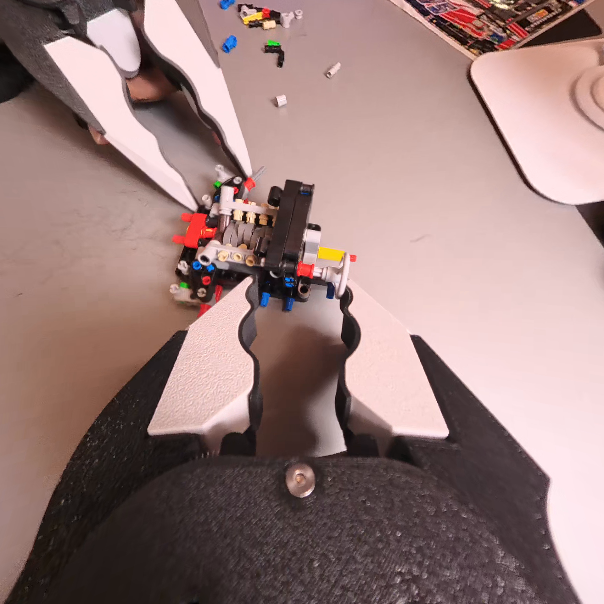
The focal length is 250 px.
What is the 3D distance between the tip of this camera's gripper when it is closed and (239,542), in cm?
12.4

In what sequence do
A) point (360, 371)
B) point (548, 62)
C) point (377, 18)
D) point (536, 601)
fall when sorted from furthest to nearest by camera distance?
point (377, 18) > point (548, 62) > point (360, 371) > point (536, 601)

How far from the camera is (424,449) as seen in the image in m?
0.06

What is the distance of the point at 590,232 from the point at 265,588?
275 mm

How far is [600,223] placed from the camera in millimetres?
186

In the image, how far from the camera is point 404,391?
72 millimetres

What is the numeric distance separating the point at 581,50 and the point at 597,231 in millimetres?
195

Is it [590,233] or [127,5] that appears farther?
[590,233]

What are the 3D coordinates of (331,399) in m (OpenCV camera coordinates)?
(0.018, 0.058, 0.151)

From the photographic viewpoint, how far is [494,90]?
0.22 meters

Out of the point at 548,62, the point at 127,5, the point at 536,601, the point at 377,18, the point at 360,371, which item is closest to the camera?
the point at 536,601

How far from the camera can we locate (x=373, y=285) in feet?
0.57

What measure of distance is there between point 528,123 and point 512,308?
166mm

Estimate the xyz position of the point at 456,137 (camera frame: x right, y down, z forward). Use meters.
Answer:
(0.129, -0.137, 0.211)

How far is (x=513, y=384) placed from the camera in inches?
6.03

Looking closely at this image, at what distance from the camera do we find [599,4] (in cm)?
26.3

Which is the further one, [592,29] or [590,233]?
[592,29]

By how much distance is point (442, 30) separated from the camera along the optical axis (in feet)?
0.82

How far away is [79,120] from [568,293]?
390 mm

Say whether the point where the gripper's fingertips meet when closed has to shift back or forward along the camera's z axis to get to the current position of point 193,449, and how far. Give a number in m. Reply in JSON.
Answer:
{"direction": "back", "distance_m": 0.094}

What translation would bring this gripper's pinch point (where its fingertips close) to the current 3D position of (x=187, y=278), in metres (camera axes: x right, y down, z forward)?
(-0.073, -0.001, 0.011)

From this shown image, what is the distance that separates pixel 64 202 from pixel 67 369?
0.13 m

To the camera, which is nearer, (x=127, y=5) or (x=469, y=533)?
(x=469, y=533)

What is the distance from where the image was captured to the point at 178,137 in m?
0.21

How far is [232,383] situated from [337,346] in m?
0.10

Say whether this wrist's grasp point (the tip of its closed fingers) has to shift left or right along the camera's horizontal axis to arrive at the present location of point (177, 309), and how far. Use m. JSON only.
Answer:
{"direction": "left", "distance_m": 0.083}

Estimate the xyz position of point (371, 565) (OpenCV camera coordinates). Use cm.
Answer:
(1.1, 4.1, 4.0)
